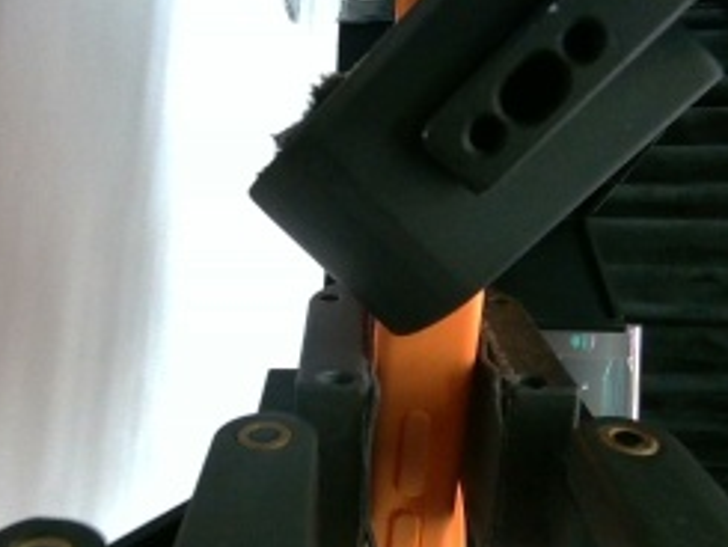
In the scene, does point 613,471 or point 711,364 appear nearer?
point 613,471

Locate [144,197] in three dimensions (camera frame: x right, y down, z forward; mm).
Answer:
(-68, -23, 196)

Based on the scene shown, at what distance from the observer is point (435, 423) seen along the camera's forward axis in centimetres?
8.1

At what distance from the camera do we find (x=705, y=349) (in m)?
1.992

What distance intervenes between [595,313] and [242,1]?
1418 millimetres

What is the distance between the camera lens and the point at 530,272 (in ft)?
5.356

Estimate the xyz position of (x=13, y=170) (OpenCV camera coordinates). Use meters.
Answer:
(-0.076, -0.022, 0.137)

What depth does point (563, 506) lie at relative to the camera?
0.237 feet

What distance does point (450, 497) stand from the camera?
8.5cm

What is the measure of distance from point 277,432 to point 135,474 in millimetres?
142

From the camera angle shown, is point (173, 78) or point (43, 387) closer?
point (43, 387)

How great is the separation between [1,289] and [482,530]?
0.110m

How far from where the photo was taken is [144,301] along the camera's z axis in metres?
0.197

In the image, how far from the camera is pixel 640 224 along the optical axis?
2.036m

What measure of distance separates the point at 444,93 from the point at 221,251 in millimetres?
216

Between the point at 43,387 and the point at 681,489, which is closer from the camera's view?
the point at 681,489

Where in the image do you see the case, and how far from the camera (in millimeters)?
[426, 521], 85 millimeters

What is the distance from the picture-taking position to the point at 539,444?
74 mm
